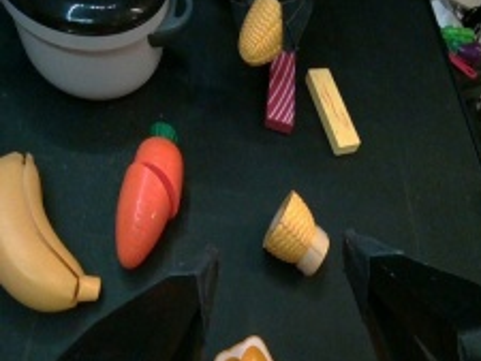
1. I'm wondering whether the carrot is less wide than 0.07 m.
Yes
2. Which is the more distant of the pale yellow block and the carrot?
My answer is the pale yellow block.
